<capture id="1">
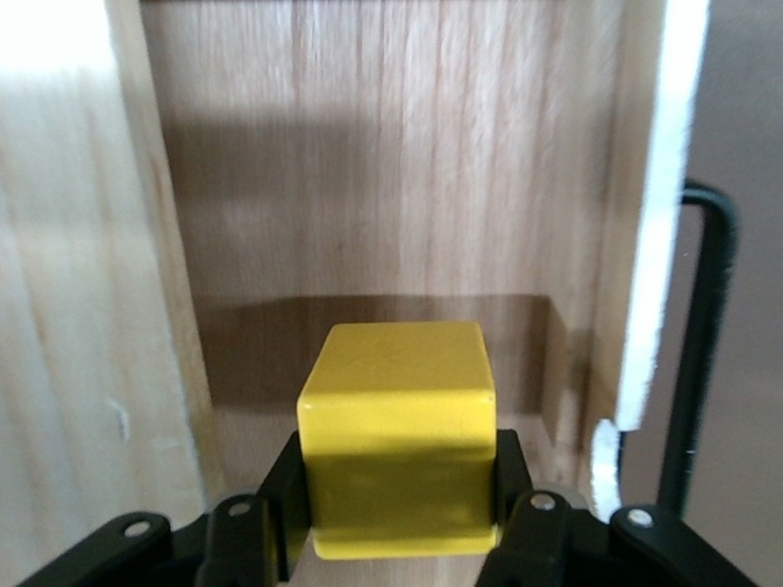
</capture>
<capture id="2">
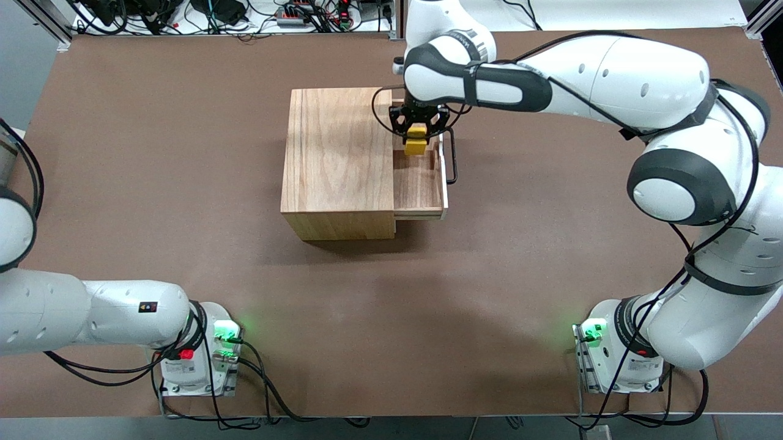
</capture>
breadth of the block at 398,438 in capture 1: 2.0 inches
